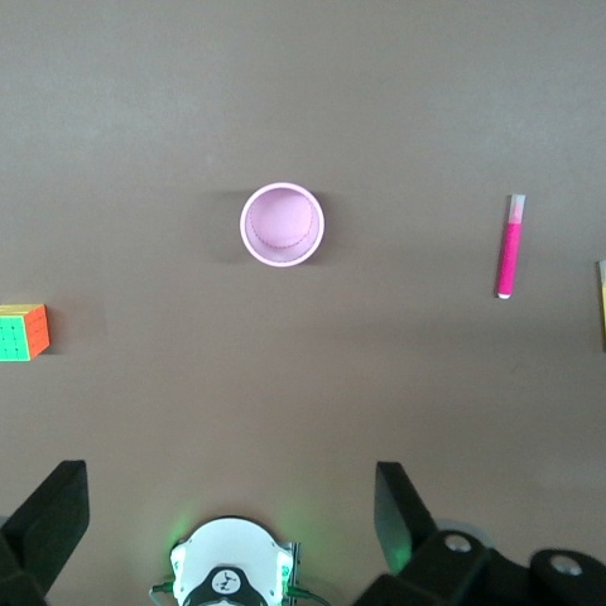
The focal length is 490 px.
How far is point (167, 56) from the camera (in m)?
0.572
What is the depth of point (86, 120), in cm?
59.3
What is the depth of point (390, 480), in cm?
13.6
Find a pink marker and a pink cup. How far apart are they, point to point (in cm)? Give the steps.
Pink marker: pixel (518, 201), depth ≈ 60.4 cm
Pink cup: pixel (282, 215), depth ≈ 61.1 cm
Offset in the image plane ≈ 29.4 cm
Depth offset = 61.1 - 60.4 = 0.7 cm
Total distance = √(offset in the image plane² + depth offset²) = √(29.4² + 0.7²) = 29.4 cm
